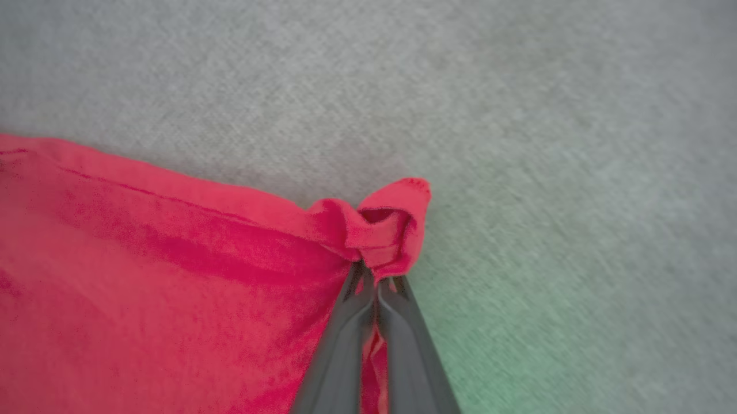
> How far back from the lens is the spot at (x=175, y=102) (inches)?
Around 4.1 inches
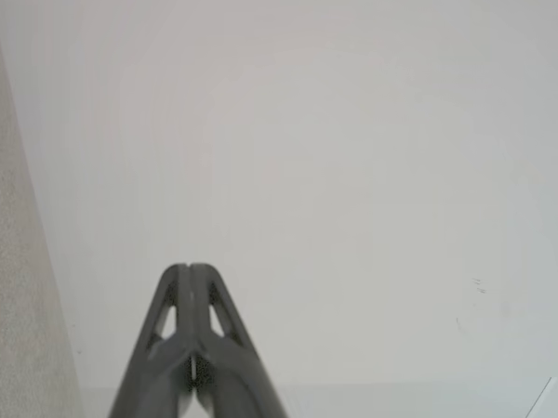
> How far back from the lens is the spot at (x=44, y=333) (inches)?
Around 15.4 inches
